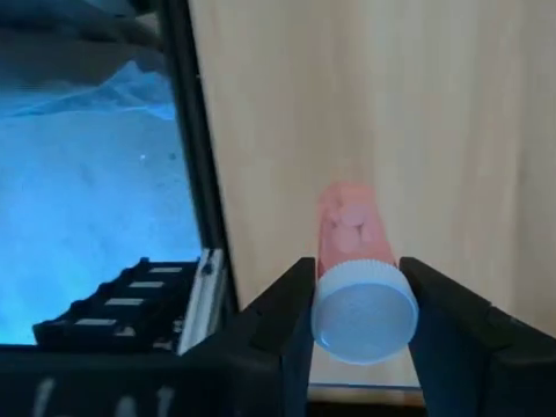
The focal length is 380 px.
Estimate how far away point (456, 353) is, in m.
0.074
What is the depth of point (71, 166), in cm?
124.2
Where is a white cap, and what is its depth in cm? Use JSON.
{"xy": [365, 306], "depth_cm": 7.9}
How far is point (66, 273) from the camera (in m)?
1.392
